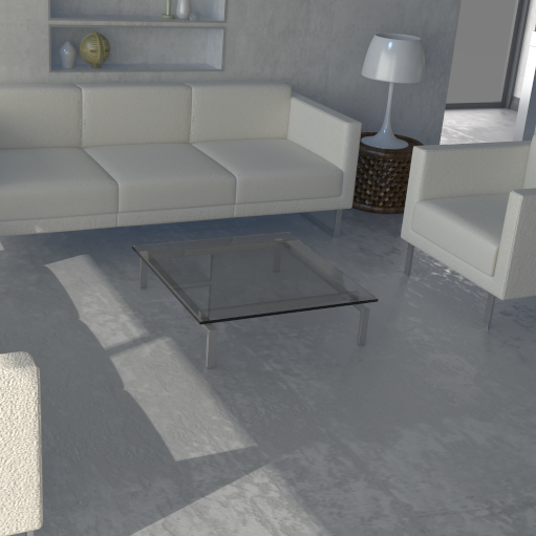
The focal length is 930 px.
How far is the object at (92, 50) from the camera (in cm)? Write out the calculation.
Endpoints: (104, 36), (84, 61)
Actual span ~ 16.4 cm
Apparent span = sqrt((104 - 84)**2 + (61 - 36)**2) = 32 px
Depth = focal length * actual span / apparent span = 930 * 16.4 / 32 = 476.6 cm
